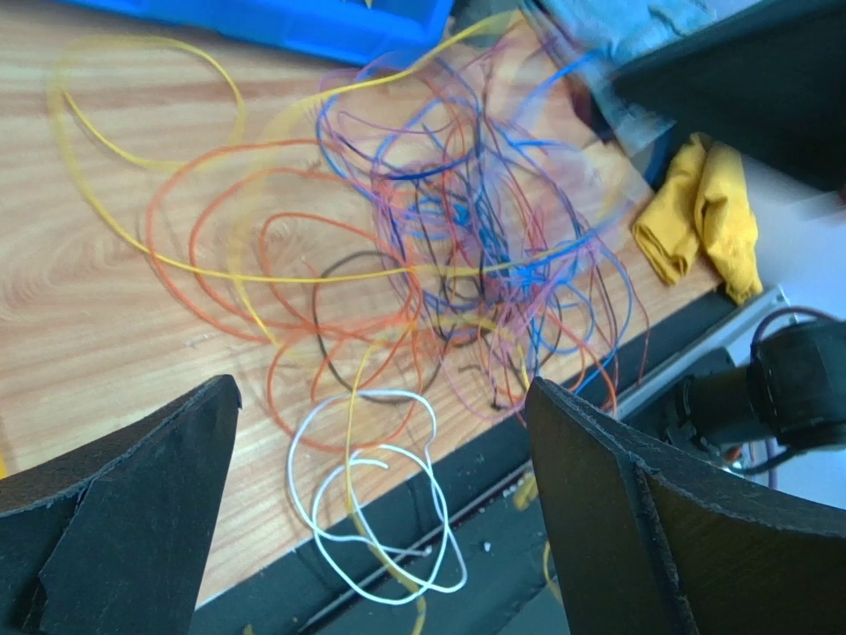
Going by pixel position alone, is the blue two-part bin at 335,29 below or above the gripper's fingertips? above
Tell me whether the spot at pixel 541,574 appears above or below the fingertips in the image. below
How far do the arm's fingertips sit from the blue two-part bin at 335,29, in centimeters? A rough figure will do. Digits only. 30
